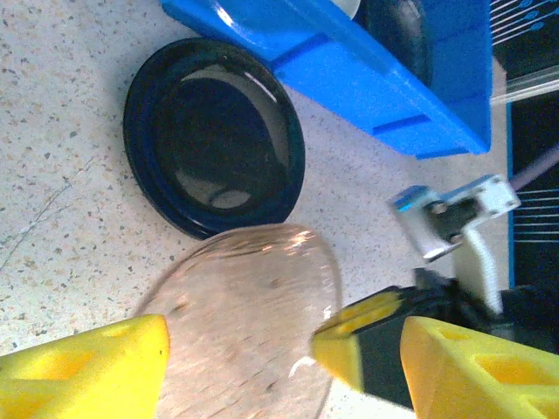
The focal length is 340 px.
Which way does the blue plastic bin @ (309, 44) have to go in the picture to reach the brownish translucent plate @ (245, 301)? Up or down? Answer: down
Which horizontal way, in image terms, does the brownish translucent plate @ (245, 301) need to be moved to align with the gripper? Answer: right
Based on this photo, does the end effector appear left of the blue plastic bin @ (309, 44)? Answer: yes
